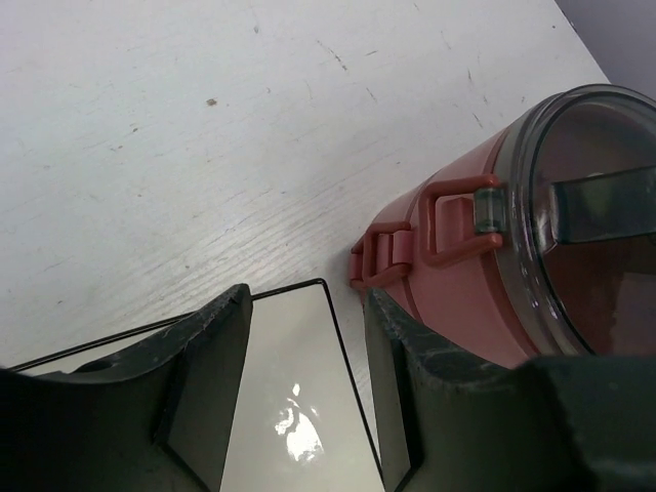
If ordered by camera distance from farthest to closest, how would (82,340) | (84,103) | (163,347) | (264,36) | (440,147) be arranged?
1. (440,147)
2. (264,36)
3. (84,103)
4. (82,340)
5. (163,347)

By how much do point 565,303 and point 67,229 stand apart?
0.865 ft

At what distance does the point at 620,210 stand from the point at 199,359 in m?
0.148

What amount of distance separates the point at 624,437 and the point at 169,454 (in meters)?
0.072

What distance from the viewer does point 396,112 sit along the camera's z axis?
1.090 feet

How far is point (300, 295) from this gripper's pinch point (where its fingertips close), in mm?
107

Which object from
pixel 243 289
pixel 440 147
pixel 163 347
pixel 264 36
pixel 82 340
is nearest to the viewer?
pixel 163 347

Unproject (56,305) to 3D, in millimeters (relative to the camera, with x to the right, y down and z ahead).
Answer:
(-153, 33, 231)

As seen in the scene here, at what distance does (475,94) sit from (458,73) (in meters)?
0.024

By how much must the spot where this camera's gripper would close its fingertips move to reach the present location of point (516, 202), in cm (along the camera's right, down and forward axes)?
(8.0, -3.5, 0.4)

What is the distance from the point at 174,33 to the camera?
287 mm

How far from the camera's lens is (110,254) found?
0.805ft

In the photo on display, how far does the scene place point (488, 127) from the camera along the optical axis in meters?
0.360

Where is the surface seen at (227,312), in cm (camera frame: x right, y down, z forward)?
(-2.7, 1.8, 11.6)

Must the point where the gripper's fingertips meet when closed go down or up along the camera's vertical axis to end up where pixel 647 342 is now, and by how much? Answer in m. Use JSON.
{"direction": "down", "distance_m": 0.020}

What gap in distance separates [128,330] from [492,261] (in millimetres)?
203

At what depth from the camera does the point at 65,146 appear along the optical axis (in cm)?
25.0

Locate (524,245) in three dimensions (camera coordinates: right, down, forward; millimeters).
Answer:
(77, -2, 150)

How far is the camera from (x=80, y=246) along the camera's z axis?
0.241m

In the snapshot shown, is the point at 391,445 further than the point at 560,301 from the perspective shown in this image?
No

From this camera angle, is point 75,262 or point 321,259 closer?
point 75,262

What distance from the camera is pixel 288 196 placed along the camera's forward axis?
0.289 m

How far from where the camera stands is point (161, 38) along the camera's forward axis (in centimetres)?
28.3

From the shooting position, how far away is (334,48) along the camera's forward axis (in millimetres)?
326

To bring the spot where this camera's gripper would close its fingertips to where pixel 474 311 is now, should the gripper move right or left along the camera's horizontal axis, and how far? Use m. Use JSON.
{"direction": "right", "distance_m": 0.072}

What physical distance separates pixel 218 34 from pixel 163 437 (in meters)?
0.302

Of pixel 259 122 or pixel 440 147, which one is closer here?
pixel 259 122
